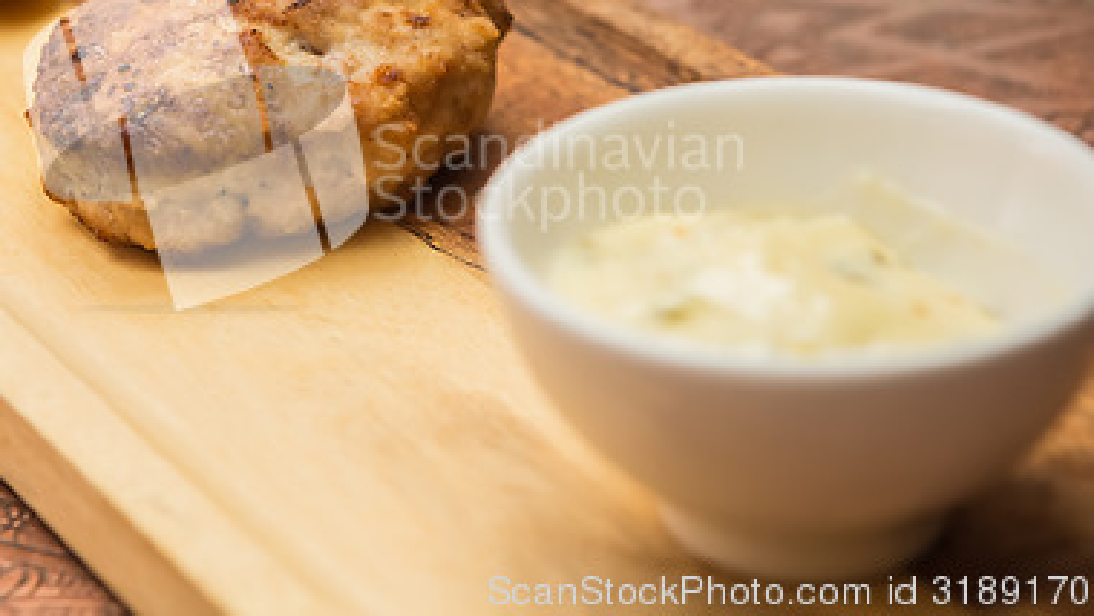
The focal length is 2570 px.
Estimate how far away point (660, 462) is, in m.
0.36
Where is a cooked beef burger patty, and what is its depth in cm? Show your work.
Location: (283, 33)
Opposite edges: (41, 148), (502, 4)
Apparent span = sqrt((502 - 41)**2 + (148 - 4)**2) = 483 px
True span ~ 8.6 cm
Depth = focal length * true span / apparent span = 2570 * 8.6 / 483 = 45.8 cm
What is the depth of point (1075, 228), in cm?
37.4
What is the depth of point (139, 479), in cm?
39.7
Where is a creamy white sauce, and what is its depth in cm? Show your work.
Location: (764, 286)
Opposite edges: (557, 263), (1000, 320)
Apparent span = sqrt((1000 - 557)**2 + (320 - 263)**2) = 447 px
True span ~ 6.5 cm
Depth = focal length * true span / apparent span = 2570 * 6.5 / 447 = 37.4 cm
